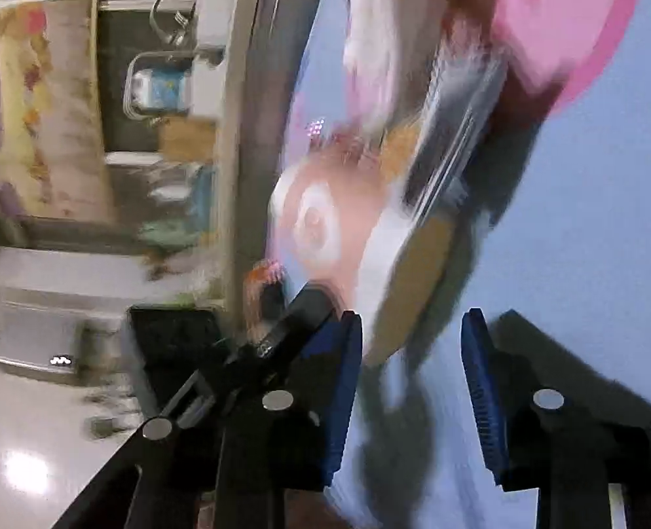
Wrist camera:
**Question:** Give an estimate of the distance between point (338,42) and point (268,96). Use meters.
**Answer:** approximately 0.535 m

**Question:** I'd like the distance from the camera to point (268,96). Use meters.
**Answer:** approximately 0.793 m

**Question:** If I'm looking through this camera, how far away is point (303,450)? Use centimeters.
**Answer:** approximately 7.3 cm

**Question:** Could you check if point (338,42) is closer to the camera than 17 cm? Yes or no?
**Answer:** no

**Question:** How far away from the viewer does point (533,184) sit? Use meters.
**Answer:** approximately 0.095 m

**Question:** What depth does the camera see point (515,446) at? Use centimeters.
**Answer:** approximately 6.4 cm

